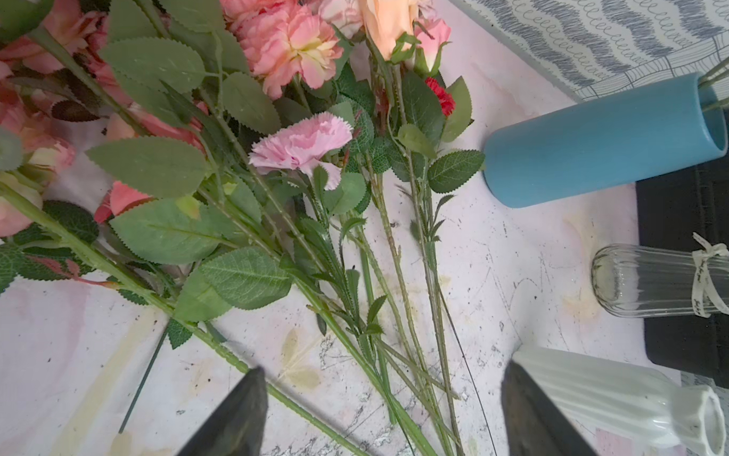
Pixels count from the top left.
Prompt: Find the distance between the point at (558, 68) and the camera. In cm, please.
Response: 56.2 cm.

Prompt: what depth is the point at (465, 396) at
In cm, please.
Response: 39.9 cm.

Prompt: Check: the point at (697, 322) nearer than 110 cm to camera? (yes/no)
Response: Yes.

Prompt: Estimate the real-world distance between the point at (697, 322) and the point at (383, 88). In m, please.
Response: 0.609 m.

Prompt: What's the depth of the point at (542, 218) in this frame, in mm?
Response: 498 mm.

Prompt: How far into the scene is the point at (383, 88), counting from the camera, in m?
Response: 0.305 m.

